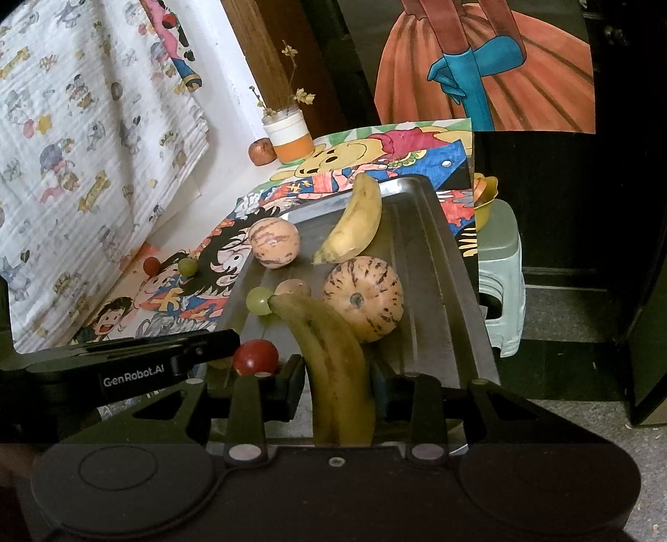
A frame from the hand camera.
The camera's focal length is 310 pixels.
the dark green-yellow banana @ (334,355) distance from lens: 12.1 centimetres
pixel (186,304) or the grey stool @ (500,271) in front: pixel (186,304)
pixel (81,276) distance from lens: 34.7 centimetres
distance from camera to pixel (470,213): 27.3 centimetres
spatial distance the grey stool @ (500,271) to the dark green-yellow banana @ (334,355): 64.4 centimetres
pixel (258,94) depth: 61.0 centimetres
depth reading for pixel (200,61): 50.8 centimetres
